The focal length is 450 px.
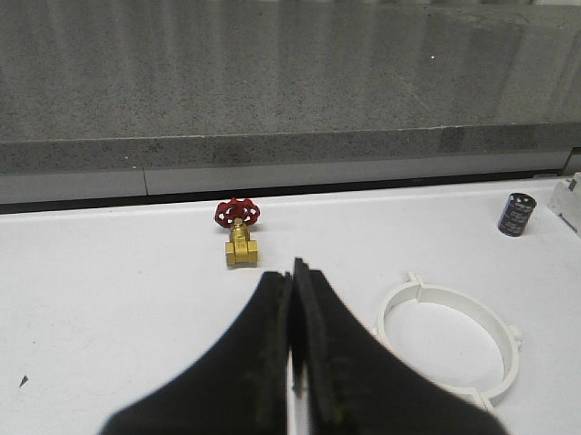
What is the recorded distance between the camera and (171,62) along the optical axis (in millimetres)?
679

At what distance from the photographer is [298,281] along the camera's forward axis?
4.61 inches

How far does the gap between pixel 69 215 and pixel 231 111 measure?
231 mm

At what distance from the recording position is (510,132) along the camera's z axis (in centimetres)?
56.0

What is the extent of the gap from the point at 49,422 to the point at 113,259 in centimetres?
17.6

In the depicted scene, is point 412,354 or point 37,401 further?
point 412,354

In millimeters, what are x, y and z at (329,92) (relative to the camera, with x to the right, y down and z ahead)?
(54, -172, 612)

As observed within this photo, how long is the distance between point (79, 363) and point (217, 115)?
308 millimetres

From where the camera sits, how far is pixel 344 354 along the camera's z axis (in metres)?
0.079

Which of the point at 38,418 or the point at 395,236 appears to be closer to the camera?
the point at 38,418

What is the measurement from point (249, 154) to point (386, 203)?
18.9cm

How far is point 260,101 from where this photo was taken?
22.90 inches

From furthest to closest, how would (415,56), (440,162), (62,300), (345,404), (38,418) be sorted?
(415,56), (440,162), (62,300), (38,418), (345,404)

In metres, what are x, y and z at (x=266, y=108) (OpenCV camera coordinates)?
(-0.030, -0.140, 0.568)

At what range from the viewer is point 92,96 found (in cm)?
57.5

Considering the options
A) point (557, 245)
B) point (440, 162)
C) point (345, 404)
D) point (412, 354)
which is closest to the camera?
point (345, 404)

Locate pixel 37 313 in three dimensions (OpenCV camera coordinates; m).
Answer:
(-0.237, 0.090, 0.429)

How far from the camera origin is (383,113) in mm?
567

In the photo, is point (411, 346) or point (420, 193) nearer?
point (411, 346)

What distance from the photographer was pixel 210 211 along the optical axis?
1.827 feet

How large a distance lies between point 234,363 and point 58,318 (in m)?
0.413

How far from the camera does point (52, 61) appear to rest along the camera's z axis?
660mm

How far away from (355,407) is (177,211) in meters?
0.514
